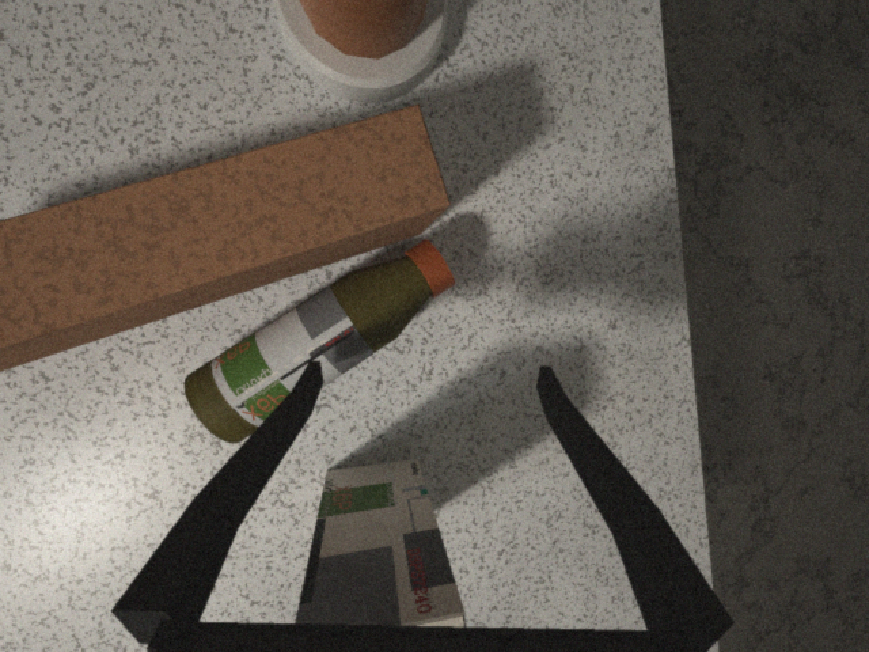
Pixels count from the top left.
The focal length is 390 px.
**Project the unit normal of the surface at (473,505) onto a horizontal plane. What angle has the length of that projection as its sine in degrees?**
~0 degrees

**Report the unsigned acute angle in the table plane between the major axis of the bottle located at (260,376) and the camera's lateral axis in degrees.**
~33 degrees

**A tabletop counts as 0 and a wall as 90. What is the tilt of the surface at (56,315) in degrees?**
~0 degrees

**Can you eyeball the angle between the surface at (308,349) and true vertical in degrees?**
~90 degrees

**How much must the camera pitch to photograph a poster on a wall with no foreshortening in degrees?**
~79 degrees

